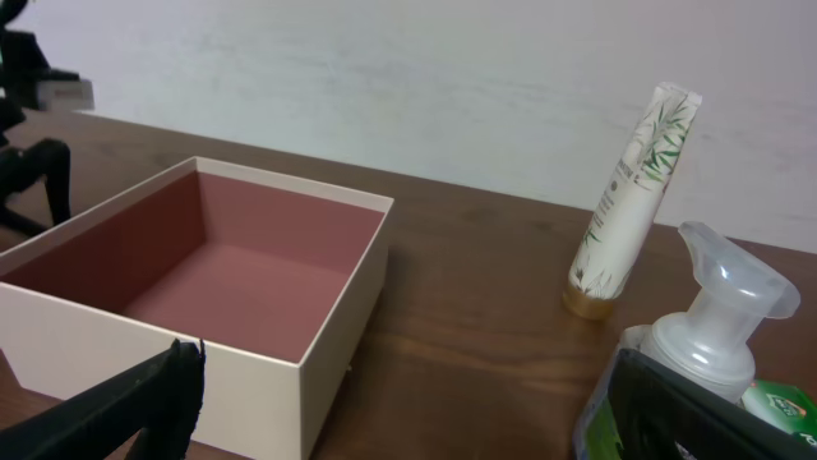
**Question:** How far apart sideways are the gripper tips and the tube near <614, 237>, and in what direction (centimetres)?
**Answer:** Right: 16.9 centimeters.

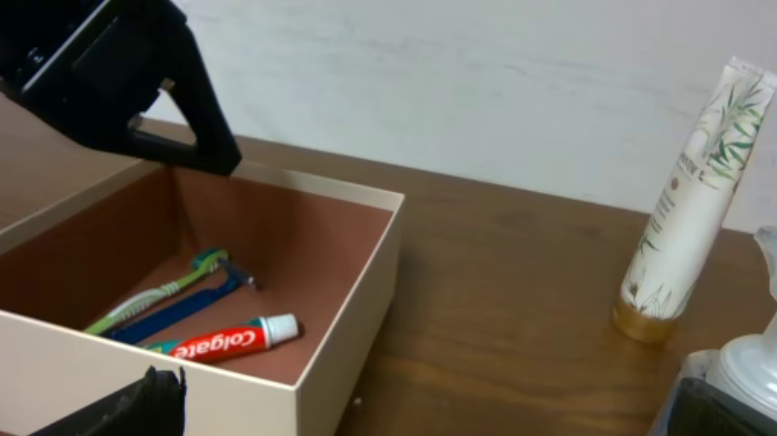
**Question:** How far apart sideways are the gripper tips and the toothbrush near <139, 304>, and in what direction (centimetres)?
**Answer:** Left: 19.6 centimeters.

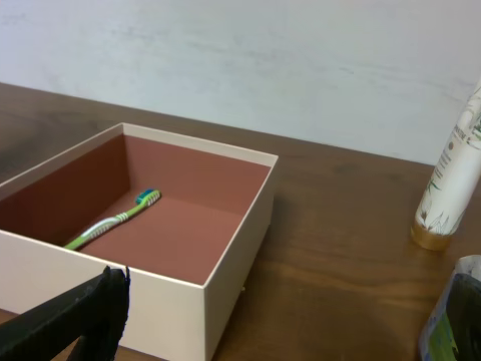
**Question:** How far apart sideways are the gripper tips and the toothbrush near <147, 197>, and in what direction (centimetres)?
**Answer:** Left: 16.9 centimeters.

